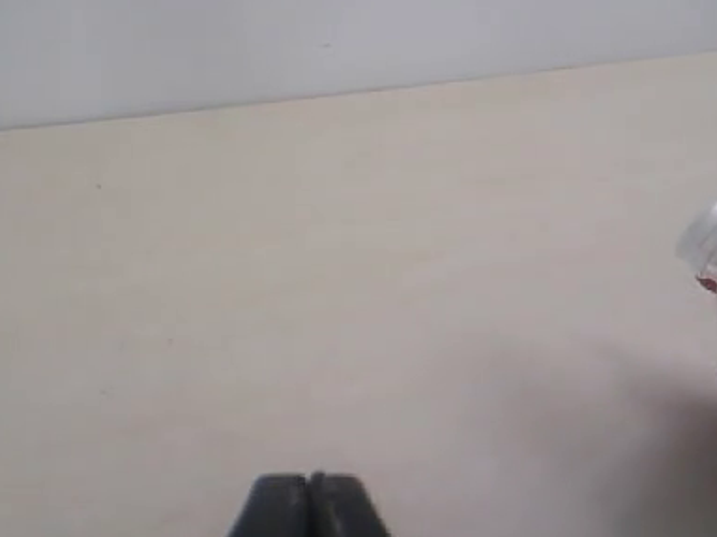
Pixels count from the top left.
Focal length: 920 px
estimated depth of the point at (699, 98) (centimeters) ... 87.4
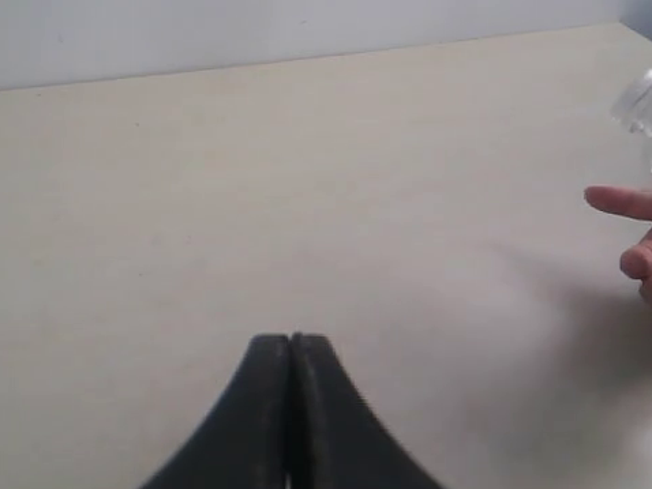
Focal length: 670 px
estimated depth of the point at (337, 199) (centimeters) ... 55.9
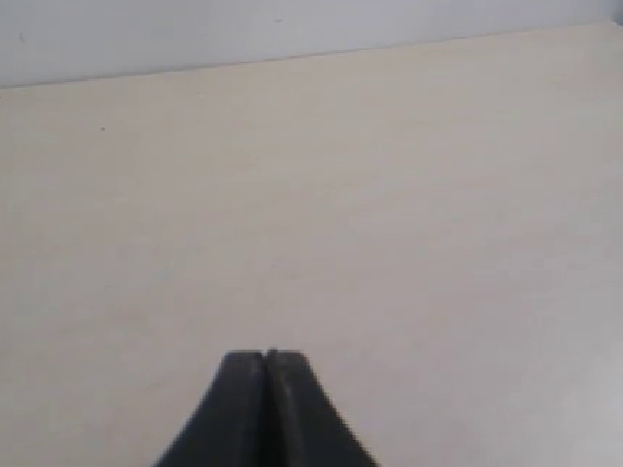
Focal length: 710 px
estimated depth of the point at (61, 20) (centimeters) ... 58.7
